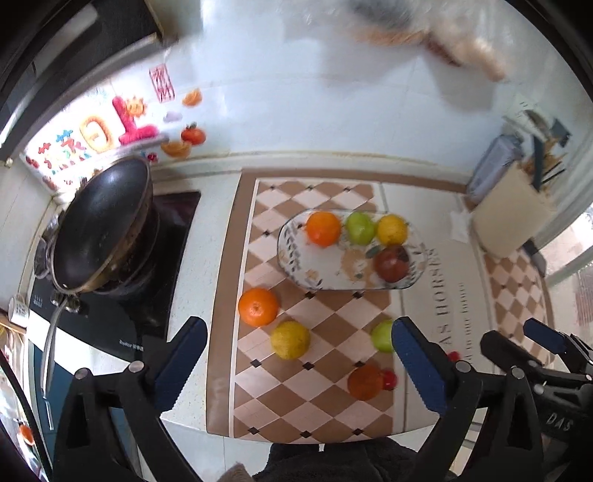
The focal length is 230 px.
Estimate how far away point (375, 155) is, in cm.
48.1
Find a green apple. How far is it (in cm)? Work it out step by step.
Position in the image: (361, 228)
Endpoints: (360, 212), (360, 244)
Apparent span = 244 - 212 = 32 px
Physical span ≈ 5.8 cm
Depth = focal length · physical span / apparent span = 230 · 5.8 / 32 = 41.7 cm
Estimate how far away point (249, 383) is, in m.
0.316
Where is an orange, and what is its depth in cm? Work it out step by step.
Position in the image: (258, 303)
Endpoints: (258, 287), (258, 326)
Apparent span = 326 - 287 = 39 px
Physical span ≈ 6.0 cm
Depth = focal length · physical span / apparent span = 230 · 6.0 / 39 = 35.4 cm
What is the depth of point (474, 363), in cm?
30.6
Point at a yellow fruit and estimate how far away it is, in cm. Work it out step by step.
Position in the image: (289, 339)
Endpoints: (270, 339), (309, 339)
Apparent span = 309 - 270 = 39 px
Physical span ≈ 5.6 cm
Depth = focal length · physical span / apparent span = 230 · 5.6 / 39 = 33.0 cm
